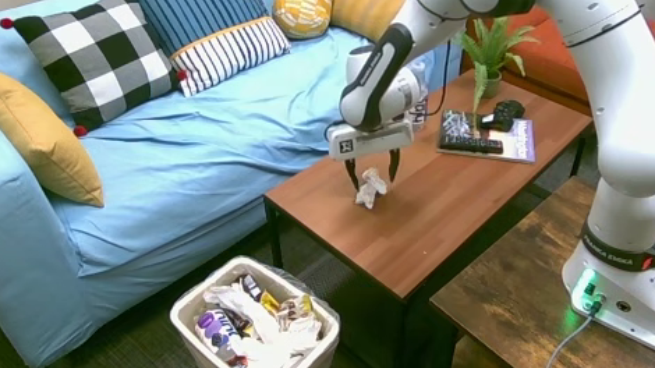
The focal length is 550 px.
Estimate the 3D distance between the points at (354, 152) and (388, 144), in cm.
8.1
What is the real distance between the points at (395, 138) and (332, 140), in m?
0.149
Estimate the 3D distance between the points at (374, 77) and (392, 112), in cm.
10.2
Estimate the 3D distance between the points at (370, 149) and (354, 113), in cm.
21.8
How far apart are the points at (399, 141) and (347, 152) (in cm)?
12.4
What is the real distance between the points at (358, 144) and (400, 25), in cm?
37.1
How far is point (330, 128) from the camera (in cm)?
124.1
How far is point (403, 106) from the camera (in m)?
1.120
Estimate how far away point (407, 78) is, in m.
1.129
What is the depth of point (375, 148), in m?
1.279
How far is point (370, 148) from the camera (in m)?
1.275
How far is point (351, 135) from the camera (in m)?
1.246
